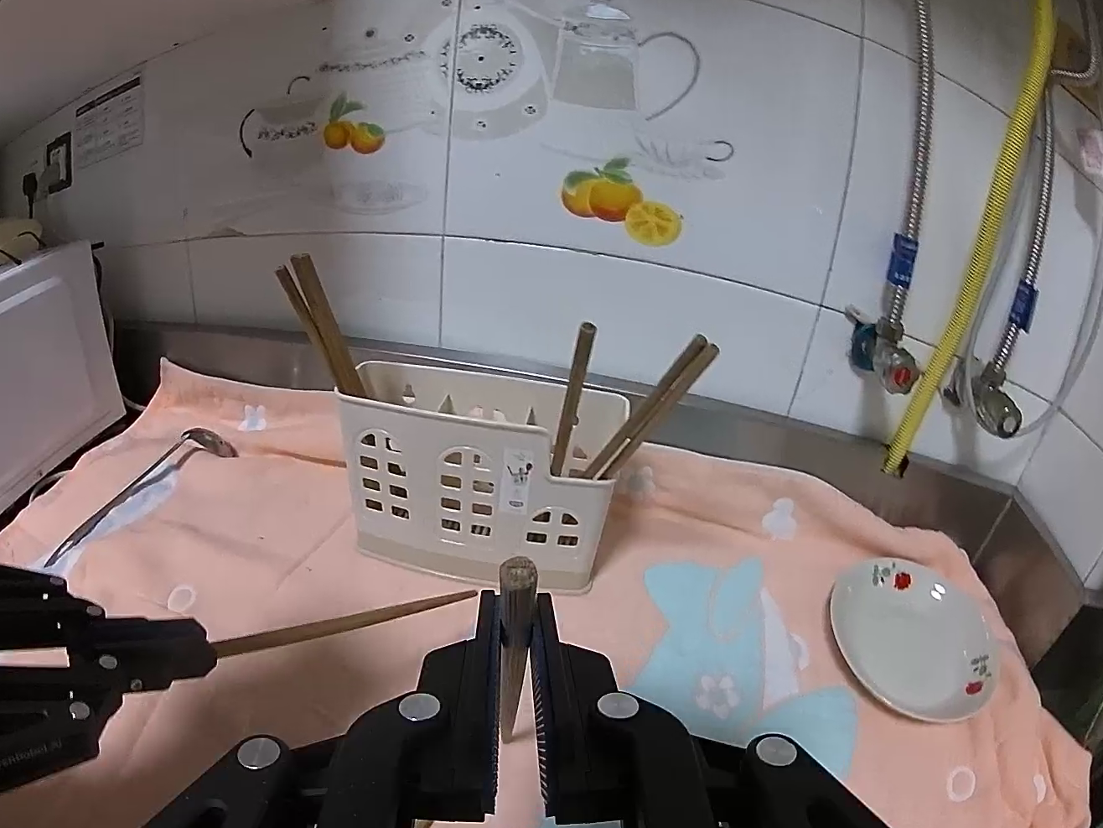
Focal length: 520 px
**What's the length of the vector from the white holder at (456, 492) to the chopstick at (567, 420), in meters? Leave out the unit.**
0.106

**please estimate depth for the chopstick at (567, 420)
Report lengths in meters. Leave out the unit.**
0.276

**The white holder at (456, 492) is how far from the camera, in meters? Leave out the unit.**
0.347

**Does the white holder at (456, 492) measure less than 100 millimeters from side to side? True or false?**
false

